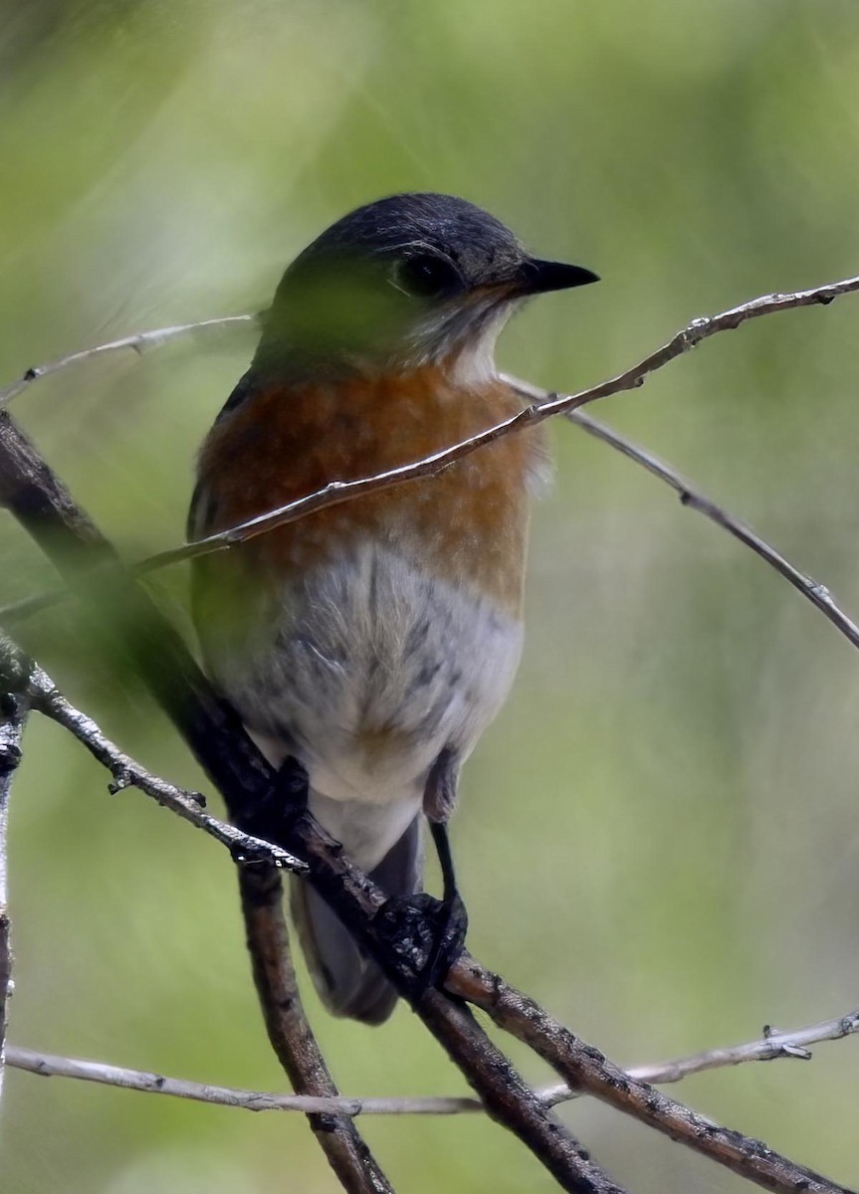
**Question:** Is it point column 752, row 112 or the bird @ column 385, row 562 that's closer to the camera?
**Answer:** point column 752, row 112

**Question:** Is it point column 309, row 665 or point column 373, row 140 that's closer to the camera?
**Answer:** point column 373, row 140

**Question:** i need the depth for point column 504, row 511
[m] Digits only.
**Answer:** 0.379

**Question:** Measure point column 373, row 140 to the bird @ column 385, row 562, straight line. [m] Digits only.
**Answer:** 0.134

